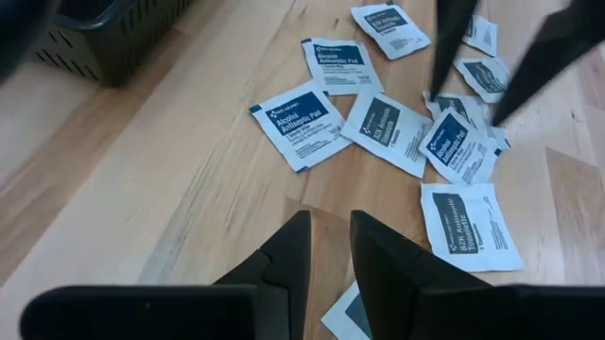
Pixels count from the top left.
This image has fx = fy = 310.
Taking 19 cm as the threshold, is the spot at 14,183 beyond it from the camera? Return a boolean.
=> False
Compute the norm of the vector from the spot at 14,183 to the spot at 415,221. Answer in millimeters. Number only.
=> 195
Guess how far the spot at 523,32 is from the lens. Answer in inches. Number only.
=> 11.9
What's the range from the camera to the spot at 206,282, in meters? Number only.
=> 0.133
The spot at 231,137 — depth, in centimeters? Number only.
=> 17.0
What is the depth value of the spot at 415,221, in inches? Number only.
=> 6.8
